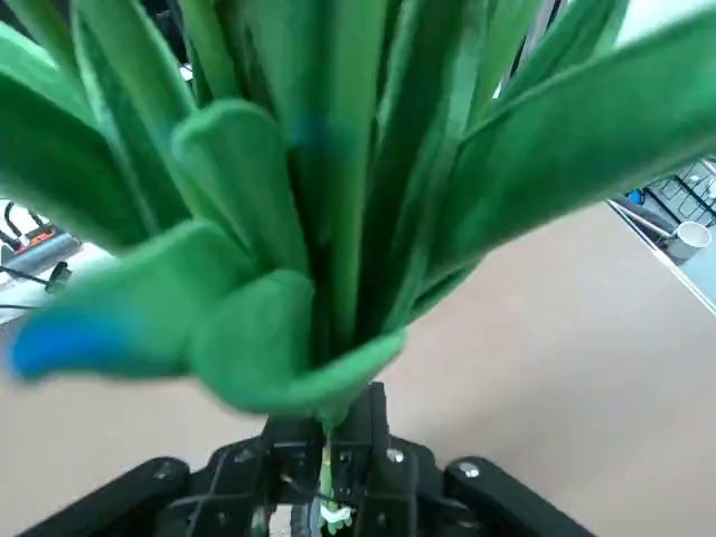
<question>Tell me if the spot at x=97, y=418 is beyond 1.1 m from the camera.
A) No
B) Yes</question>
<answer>A</answer>
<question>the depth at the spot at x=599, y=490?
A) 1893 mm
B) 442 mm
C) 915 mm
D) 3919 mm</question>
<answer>B</answer>
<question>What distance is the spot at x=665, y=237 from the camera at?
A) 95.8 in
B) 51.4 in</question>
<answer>B</answer>
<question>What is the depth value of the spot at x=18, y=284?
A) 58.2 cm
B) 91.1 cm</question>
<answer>A</answer>
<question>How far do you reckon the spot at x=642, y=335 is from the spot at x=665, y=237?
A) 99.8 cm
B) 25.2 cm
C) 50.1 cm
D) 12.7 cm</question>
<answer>A</answer>
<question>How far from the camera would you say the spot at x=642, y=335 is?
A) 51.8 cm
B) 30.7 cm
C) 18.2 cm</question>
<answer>A</answer>
